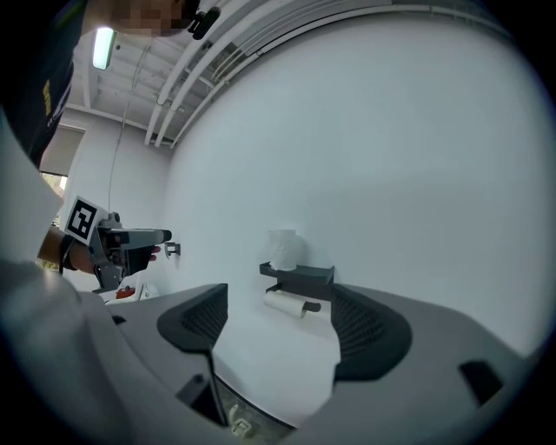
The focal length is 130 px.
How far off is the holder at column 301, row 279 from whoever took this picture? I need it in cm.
25.4 centimeters

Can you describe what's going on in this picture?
A gripper faces a pale wall with a small dark shelf-like holder and white items on it, while a person at the left holds another device with a black-and-white square marker.

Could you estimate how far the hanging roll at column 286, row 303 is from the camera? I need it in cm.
26.6 centimeters

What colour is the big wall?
The wall is white.

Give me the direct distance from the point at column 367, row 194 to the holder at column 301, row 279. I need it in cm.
24.7 centimeters

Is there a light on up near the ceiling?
Yes, at the upper left.

